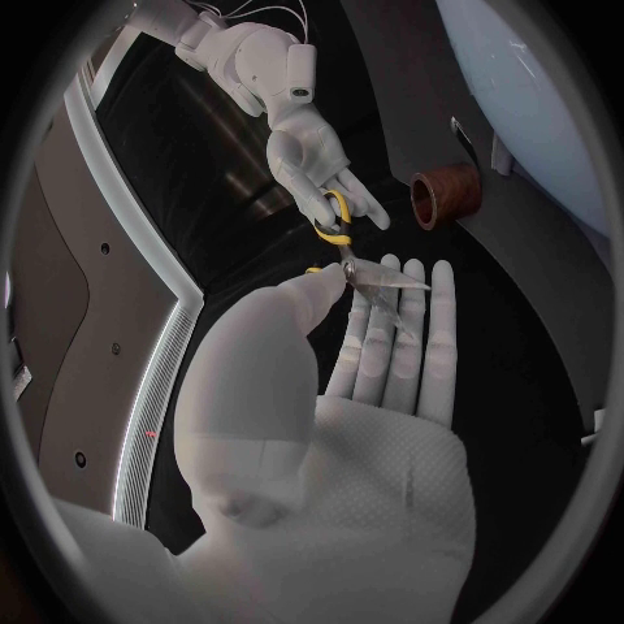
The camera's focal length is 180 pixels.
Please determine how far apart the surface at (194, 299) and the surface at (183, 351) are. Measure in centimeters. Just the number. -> 42
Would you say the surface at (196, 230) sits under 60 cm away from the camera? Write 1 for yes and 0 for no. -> 0
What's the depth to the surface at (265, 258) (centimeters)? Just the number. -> 132
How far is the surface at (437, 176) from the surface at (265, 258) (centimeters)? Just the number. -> 126
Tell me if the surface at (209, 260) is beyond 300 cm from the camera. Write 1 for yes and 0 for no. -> 0
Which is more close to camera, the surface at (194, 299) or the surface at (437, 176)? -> surface at (437, 176)
